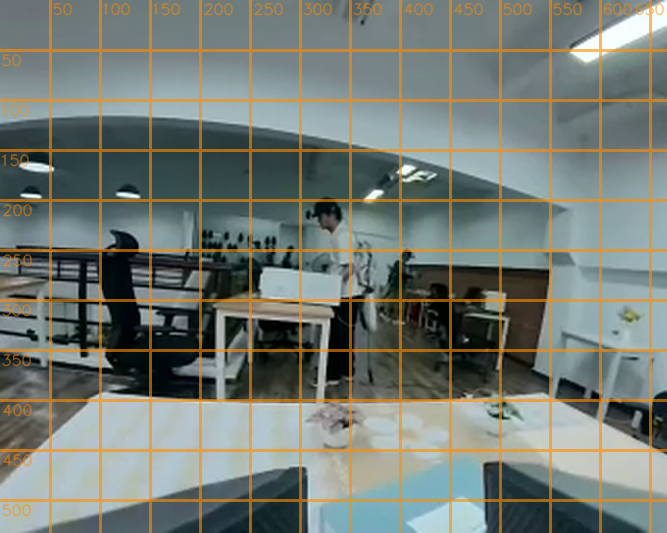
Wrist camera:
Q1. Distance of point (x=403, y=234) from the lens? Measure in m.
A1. 6.18 m

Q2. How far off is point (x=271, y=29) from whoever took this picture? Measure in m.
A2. 2.47 m

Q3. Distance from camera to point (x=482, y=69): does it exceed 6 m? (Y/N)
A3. N

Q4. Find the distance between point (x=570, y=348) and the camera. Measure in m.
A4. 2.82 m

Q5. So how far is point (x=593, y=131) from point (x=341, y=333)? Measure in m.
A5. 3.55 m

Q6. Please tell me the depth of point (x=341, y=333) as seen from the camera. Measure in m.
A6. 2.66 m

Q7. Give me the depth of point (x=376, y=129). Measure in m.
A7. 2.61 m

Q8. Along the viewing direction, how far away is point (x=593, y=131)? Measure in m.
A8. 2.70 m

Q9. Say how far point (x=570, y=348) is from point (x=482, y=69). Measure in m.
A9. 3.19 m

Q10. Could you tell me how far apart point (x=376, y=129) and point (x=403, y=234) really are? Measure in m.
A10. 3.76 m

